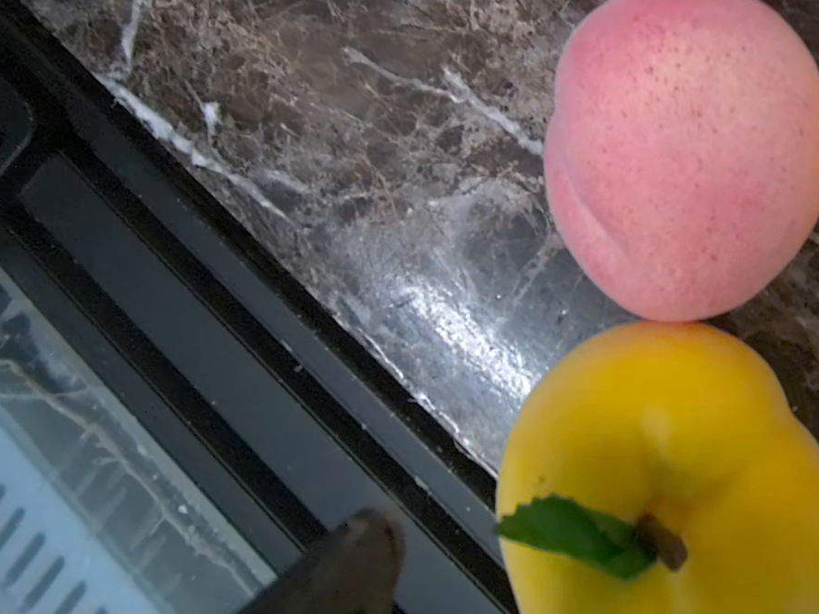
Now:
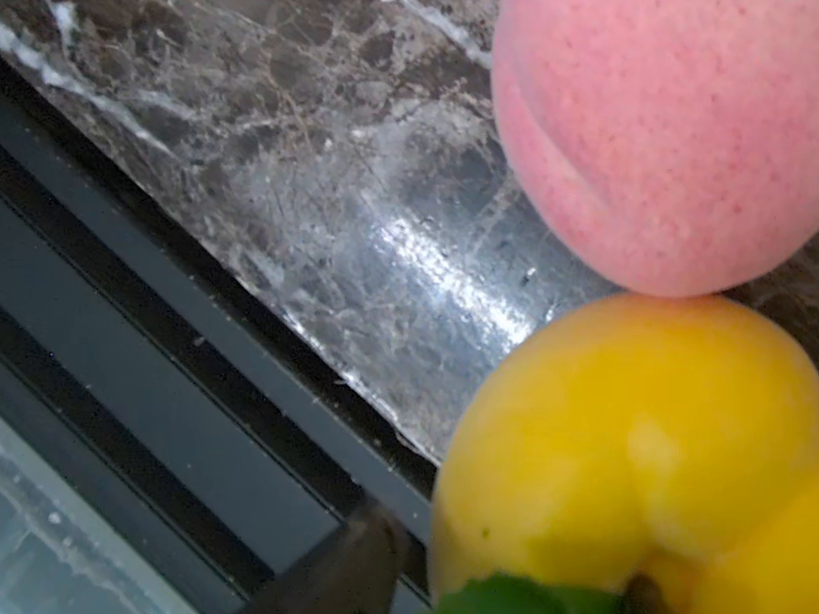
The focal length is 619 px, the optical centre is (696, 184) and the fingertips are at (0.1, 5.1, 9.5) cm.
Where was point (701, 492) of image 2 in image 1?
[691, 450]
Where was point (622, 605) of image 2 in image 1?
[635, 532]
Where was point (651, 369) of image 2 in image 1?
[656, 368]
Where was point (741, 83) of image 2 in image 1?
[714, 176]
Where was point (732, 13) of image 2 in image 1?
[708, 132]
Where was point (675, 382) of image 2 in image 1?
[672, 376]
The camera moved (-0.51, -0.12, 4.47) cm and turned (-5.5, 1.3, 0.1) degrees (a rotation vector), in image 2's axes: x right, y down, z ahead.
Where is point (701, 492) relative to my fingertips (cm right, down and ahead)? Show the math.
Match in image 1: (691, 450)
Lens distortion: small
Corrected for the turn = (691, 450) rotated by (5.5, -1.3, -0.1) degrees = (678, 382)
Parallax in y = 382 - 492 = -110 px
Pixels from centre = 382 - 184 = 198 px
Depth = (focal length * move down - pixels from centre * move ahead) / parallax = (619 * (-0.12) - 198 * 4.47) / (-110) = (-74.28 - 885.06) / (-110) = -959.34 / (-110) = 8.7 cm
Right of the camera ≈ 0.1 cm
Down from the camera ≈ 4.0 cm
Offset = (right, down, depth) - fingertips = (0.1, 4.0, 8.7) - (0.1, 5.1, 9.5) = (0.0, -1.1, -0.8) cm
Is that point where the fingertips would close? maybe
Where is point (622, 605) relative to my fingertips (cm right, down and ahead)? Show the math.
Match in image 1: (635, 532)
Lens distortion: small
Corrected for the turn = (635, 532) rotated by (5.5, -1.3, -0.1) degrees = (625, 458)
Parallax in y = 458 - 605 = -147 px
Pixels from centre = 458 - 184 = 274 px
Depth = (focal length * move down - pixels from centre * move ahead) / parallax = (619 * (-0.12) - 274 * 4.47) / (-147) = (-74.28 - 1224.78) / (-147) = -1299.06 / (-147) = 8.8 cm
Right of the camera ≈ -1.0 cm
Down from the camera ≈ 5.6 cm
Offset = (right, down, depth) - fingertips = (-1.0, 5.6, 8.8) - (0.1, 5.1, 9.5) = (-1.1, 0.5, -0.7) cm
Is that point where the fingertips would close? yes
